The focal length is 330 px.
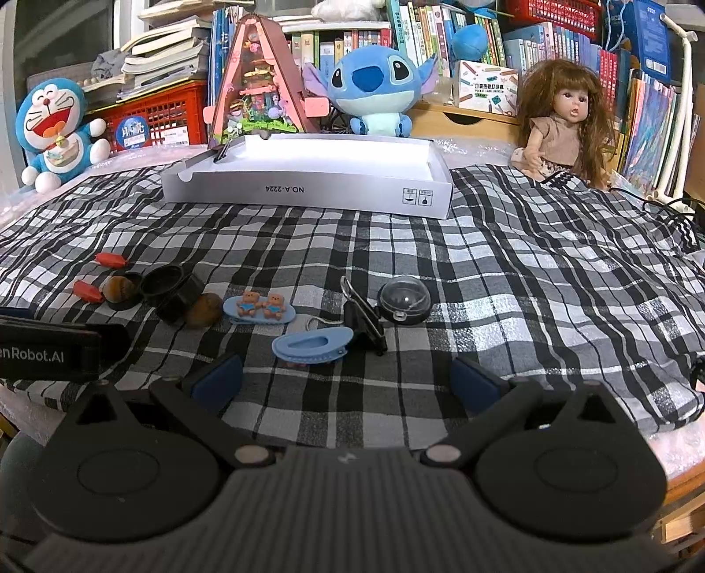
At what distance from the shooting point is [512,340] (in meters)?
0.16

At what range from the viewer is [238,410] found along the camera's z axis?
0.425 feet

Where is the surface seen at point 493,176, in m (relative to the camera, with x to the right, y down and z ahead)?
(0.186, -0.134, 0.377)

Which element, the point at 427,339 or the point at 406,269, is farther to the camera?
the point at 406,269

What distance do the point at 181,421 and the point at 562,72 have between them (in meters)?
0.61

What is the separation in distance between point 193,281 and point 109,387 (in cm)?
10.3

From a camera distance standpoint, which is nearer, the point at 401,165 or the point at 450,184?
the point at 450,184

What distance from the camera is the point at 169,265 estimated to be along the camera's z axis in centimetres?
20.4

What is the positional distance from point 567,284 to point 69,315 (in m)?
0.37

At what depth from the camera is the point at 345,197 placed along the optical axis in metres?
0.29

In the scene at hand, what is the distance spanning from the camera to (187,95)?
0.52 m

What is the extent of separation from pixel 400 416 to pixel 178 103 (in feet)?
2.25

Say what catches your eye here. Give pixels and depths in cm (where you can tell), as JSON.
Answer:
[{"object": "doll", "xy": [562, 124], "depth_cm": 42.2}, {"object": "pink triangular toy house", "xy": [258, 88], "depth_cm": 45.6}, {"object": "blue bear clip", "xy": [259, 307], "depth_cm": 17.6}, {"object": "black binder clip", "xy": [364, 324], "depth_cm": 17.1}, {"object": "white box lid", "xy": [309, 179], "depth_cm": 28.7}, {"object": "clear dome capsule", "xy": [404, 301]}]

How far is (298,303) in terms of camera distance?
0.621ft

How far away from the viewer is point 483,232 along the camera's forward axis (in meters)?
0.27

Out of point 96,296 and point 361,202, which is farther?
point 361,202

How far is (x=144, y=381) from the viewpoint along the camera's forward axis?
5.27 inches

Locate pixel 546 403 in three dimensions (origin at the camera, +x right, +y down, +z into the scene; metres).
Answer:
(0.052, 0.032, 0.071)
